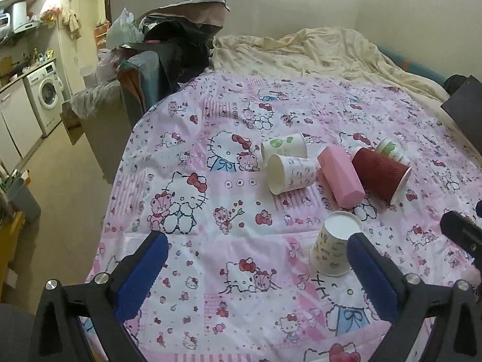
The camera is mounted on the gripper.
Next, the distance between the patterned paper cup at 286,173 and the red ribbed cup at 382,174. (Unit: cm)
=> 19.3 centimeters
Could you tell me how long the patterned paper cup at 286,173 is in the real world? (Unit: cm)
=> 8.8 centimeters
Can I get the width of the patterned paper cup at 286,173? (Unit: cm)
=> 5.8 centimeters
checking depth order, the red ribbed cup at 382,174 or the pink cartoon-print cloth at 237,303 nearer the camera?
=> the pink cartoon-print cloth
